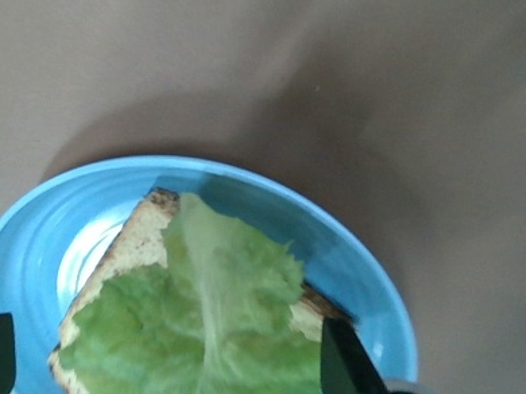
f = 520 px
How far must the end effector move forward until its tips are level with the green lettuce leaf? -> 2.7 cm.
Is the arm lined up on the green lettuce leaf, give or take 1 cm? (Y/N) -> N.
